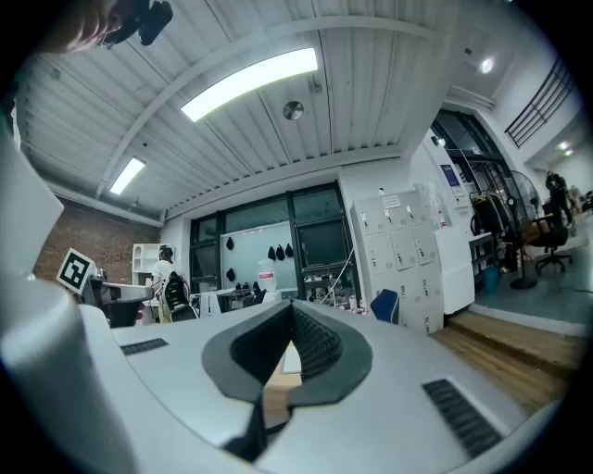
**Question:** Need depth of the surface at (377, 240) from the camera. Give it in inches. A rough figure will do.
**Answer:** I'd say 56 in.

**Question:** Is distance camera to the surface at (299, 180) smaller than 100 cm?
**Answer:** No.

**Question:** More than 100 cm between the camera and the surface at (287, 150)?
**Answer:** Yes.

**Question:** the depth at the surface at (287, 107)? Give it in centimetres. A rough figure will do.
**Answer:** Roughly 102 cm from the viewpoint.

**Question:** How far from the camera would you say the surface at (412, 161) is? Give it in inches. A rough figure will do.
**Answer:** 74 in.

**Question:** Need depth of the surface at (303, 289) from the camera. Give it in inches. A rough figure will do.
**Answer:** 88 in from the camera.

